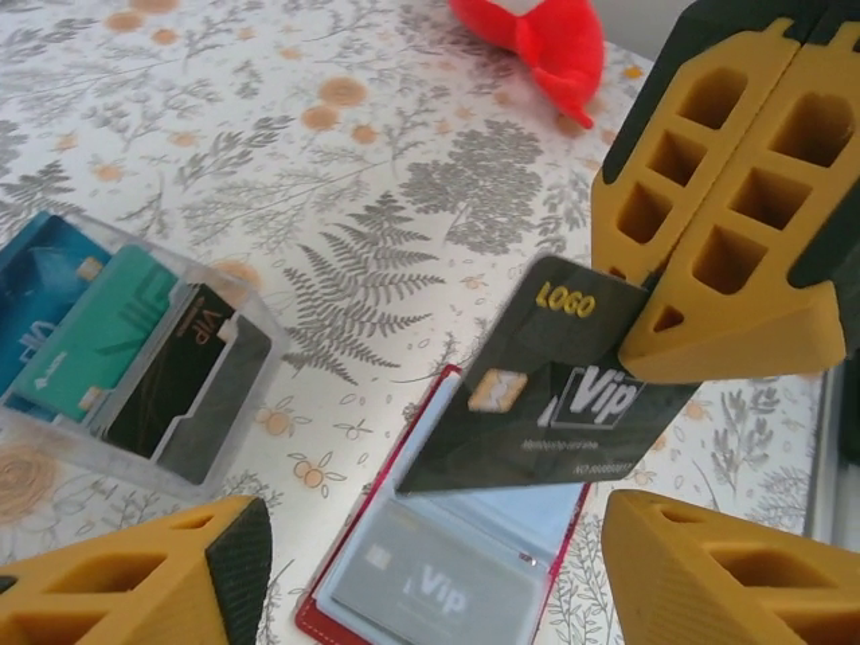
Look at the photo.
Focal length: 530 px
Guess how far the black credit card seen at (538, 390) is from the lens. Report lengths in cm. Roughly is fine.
Approx. 10cm
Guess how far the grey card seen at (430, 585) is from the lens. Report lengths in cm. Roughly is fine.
Approx. 25cm
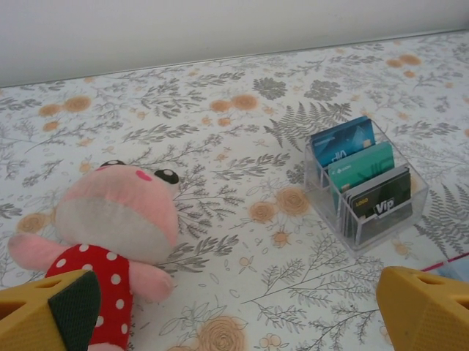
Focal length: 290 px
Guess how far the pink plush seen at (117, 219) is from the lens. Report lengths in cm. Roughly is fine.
Approx. 24cm
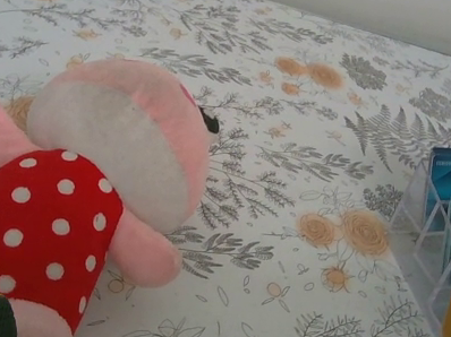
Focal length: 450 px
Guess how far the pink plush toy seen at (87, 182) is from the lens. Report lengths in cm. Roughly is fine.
Approx. 22cm
